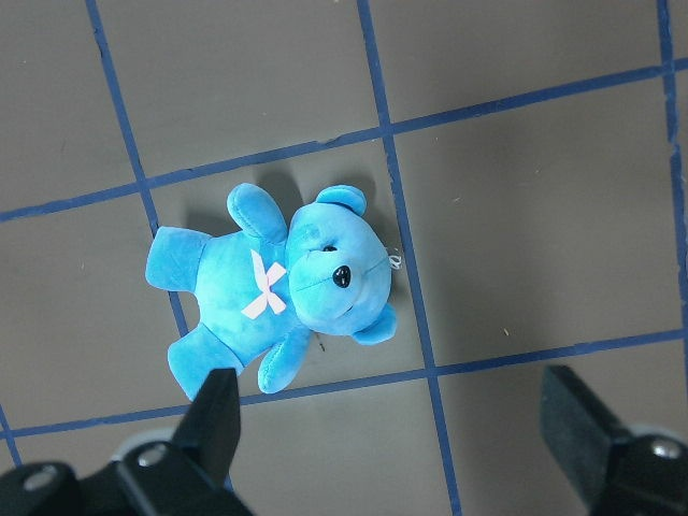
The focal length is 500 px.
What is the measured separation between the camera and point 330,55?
44.4 centimetres

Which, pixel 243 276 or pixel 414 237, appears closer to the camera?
pixel 243 276

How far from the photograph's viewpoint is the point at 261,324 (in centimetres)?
42.6

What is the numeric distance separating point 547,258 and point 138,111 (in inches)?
15.95

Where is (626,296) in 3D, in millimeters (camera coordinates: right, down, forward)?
(252, 36, 451)

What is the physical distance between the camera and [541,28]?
425 millimetres

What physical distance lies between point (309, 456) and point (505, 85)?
15.77 inches

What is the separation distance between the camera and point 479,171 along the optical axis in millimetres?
447

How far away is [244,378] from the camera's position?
499mm

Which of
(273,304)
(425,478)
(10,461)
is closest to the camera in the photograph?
(273,304)

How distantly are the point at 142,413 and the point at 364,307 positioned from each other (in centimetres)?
28.0

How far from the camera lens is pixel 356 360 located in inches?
19.07

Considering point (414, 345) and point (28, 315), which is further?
point (28, 315)

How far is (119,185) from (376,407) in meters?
0.332

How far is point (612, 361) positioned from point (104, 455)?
52.2cm

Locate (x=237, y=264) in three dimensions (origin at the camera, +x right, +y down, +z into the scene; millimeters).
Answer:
(-95, 7, 424)

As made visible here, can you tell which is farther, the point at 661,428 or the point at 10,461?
the point at 10,461

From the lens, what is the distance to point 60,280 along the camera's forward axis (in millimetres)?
504

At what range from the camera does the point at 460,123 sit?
0.442 meters

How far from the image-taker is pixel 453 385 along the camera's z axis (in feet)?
1.571

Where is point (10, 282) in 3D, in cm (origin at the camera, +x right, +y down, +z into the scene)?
(-34.8, 2.6, 51.0)

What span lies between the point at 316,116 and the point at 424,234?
146 mm

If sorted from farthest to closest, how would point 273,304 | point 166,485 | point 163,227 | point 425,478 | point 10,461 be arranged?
point 10,461 → point 425,478 → point 163,227 → point 273,304 → point 166,485
